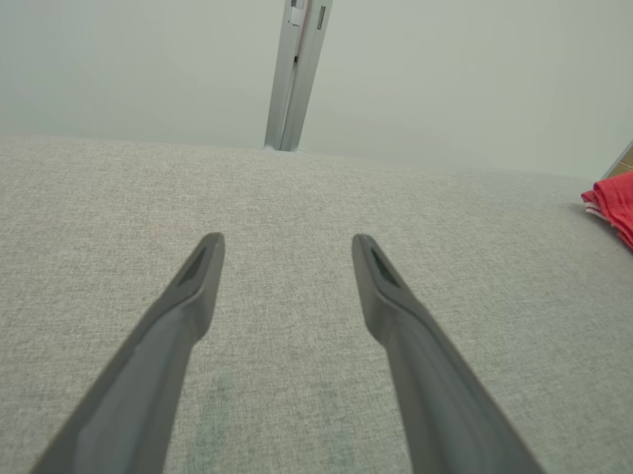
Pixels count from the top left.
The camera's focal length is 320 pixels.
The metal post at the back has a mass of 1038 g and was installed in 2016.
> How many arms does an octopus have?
An octopus has eight arms.
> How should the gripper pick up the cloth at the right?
Pinch a fold and lift gently
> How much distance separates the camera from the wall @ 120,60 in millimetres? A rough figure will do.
~483 mm
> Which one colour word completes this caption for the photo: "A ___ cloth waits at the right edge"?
Red
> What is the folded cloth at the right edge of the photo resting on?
The grey fabric-like surface
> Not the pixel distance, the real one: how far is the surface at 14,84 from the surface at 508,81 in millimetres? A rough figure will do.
~961 mm
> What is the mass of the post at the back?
The post has a mass of 1038 g.
